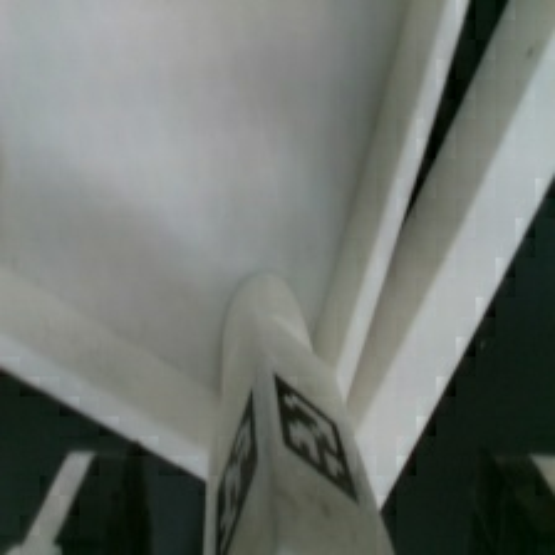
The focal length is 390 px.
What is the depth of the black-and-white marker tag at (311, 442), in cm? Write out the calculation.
Actual span ~ 1.1 cm
Endpoints: (300, 457), (331, 419)
Span in the image = sqrt((331 - 300)**2 + (457 - 419)**2) = 49 px
Distance = focal length * actual span / span in the image = 390 * 1.1 / 49 = 8.8 cm
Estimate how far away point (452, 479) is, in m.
0.185
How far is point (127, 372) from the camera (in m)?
0.138
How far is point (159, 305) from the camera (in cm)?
14.9
